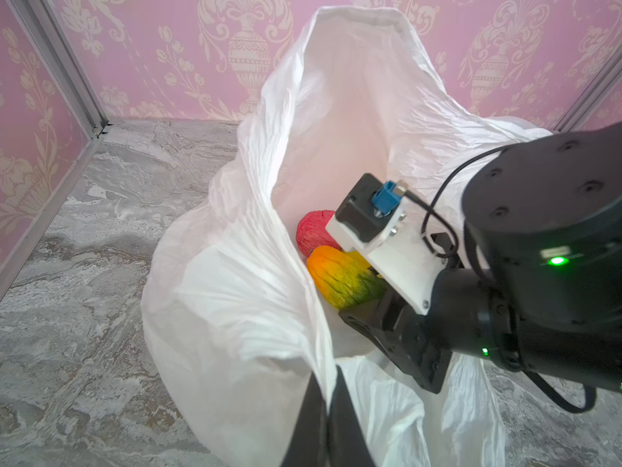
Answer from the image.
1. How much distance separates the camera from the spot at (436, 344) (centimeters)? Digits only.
18.6
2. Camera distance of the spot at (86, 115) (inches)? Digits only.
21.8
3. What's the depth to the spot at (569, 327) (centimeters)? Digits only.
10.4
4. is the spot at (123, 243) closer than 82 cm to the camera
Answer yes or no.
Yes
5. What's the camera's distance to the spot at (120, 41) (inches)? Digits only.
19.5
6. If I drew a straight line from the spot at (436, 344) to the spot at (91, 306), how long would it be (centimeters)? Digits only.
36.7
